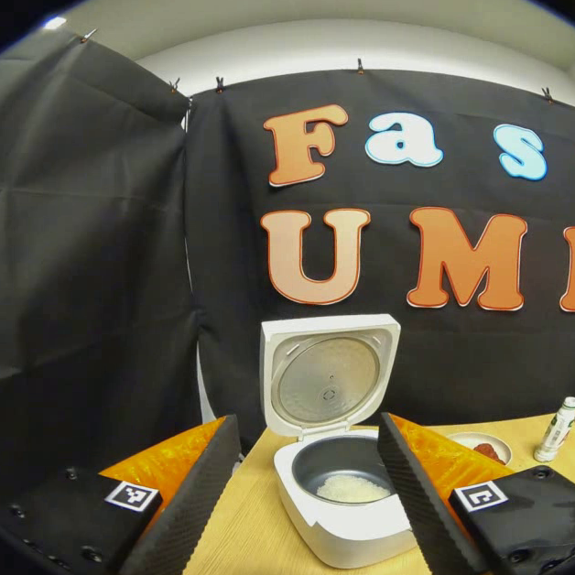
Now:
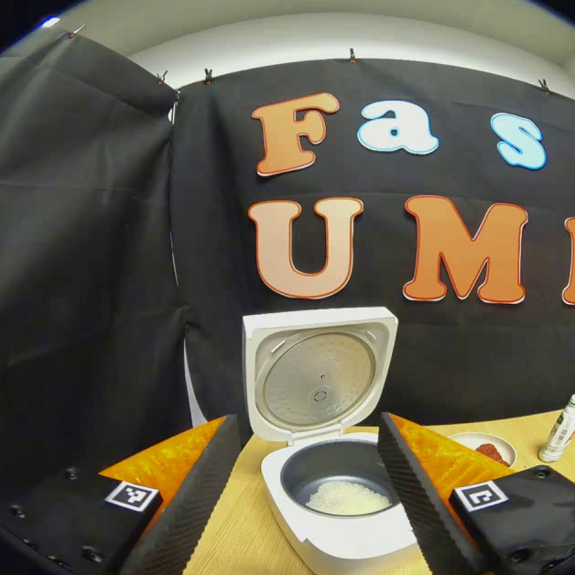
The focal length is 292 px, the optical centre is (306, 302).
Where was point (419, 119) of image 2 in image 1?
[425, 131]
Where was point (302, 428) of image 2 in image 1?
[312, 424]
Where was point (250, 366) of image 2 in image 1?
[268, 367]
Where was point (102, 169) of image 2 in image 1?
[119, 178]
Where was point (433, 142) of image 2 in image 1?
[438, 154]
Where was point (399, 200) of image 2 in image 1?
[404, 211]
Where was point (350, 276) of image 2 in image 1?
[357, 284]
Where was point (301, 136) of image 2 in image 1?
[311, 148]
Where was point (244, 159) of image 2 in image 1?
[256, 169]
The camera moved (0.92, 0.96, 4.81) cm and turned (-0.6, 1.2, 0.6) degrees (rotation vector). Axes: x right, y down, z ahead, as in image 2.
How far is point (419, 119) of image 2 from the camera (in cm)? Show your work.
Match in image 1: (425, 131)
Lens distortion: too large to triangulate
Depth ~ 68.3 cm
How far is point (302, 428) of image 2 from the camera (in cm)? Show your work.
Match in image 1: (312, 424)
Lens distortion: too large to triangulate
Depth ~ 43.4 cm
